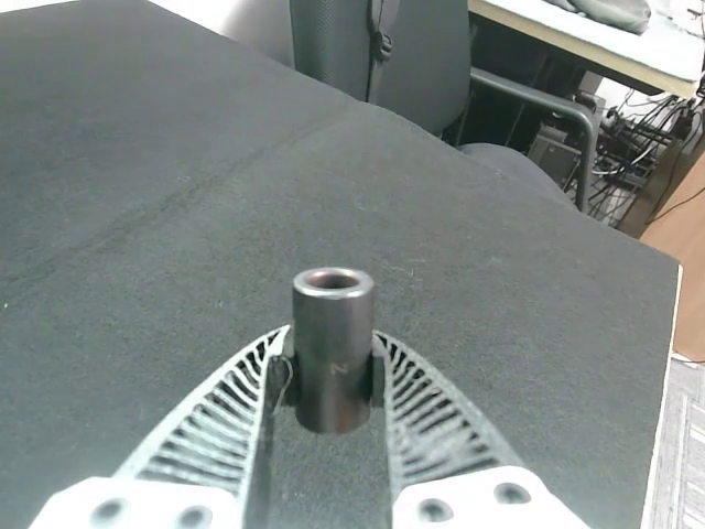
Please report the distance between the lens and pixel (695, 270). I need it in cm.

About 123.1cm.

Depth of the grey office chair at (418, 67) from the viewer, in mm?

Maybe 830mm.

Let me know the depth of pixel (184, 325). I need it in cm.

About 28.7cm from the camera.

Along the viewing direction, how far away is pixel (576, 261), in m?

About 0.398m from the camera.

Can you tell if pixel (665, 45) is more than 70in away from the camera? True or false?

false

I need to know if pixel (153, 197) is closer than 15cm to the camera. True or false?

false

